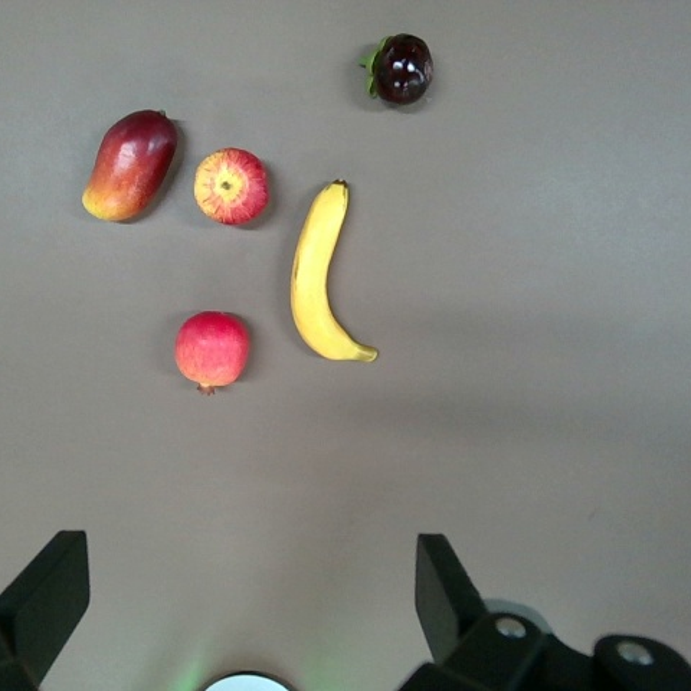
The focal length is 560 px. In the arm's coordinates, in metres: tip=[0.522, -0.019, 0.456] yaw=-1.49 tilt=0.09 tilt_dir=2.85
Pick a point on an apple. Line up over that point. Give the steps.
Apple: at (229, 187)
Spot straight below the gripper: (290, 337)
Error right in the picture ≈ -0.054 m
Error up in the picture ≈ 0.155 m
Picture right, in the arm's axes = (cos(yaw), sin(yaw)) = (cos(-1.49), sin(-1.49)) = (0.081, -0.997)
Picture up, in the arm's axes = (-sin(yaw), cos(yaw)) = (0.997, 0.081)
Move = error right × picture right + error up × picture up = -0.054 × (0.081, -0.997) + 0.155 × (0.997, 0.081) = (0.150, 0.066) m
Target = tip + move = (0.522, -0.019) + (0.150, 0.066) = (0.672, 0.047) m
Length of the move = √(0.150² + 0.066²) = 0.164 m
Already lined up (within 0.02 m)? 0.164 ≥ 0.02, so no
